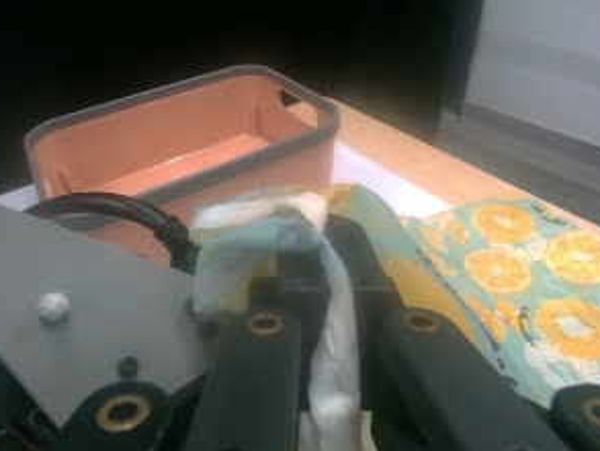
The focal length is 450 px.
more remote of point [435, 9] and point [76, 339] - point [435, 9]
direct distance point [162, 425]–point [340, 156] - 0.482 m
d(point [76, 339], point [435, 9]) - 1.229 m
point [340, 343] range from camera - 0.079 m
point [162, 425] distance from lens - 0.054 m
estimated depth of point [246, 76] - 0.525 m
